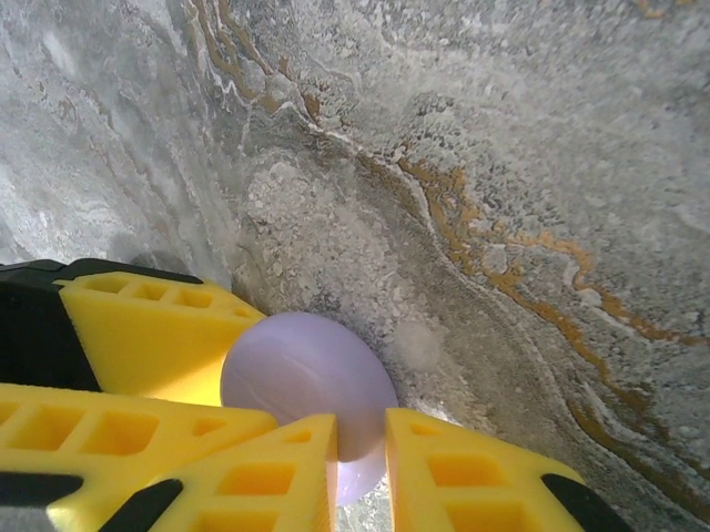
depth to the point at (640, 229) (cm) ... 6
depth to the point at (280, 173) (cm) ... 11
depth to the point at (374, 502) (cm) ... 12
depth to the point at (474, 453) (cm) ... 7
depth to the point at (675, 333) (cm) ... 7
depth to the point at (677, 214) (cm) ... 6
